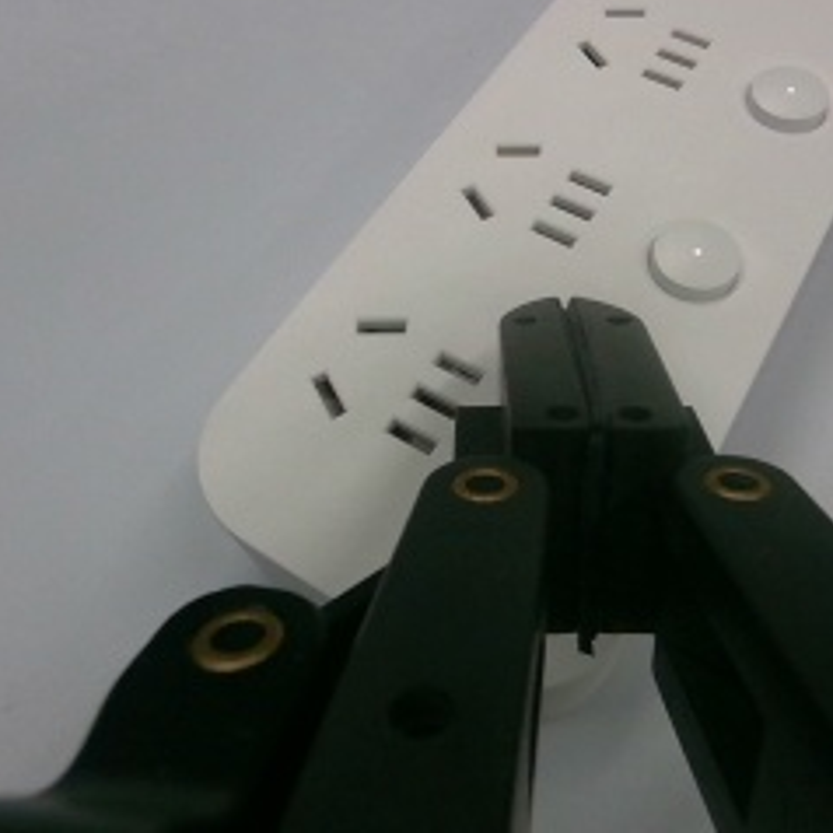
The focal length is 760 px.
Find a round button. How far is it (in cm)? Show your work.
Pixel: (691, 250)
Endpoints: (649, 260), (740, 260)
Size in pixels = 740 − 649 = 91 px
Real size ≈ 1.5 cm
Depth = focal length × real size ÷ size in pixels = 760 × 1.5 ÷ 91 = 12.5 cm
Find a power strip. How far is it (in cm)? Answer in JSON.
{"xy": [631, 180], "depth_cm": 13.4}
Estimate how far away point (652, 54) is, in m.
0.149
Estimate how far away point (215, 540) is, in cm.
13.6
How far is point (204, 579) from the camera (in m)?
0.133
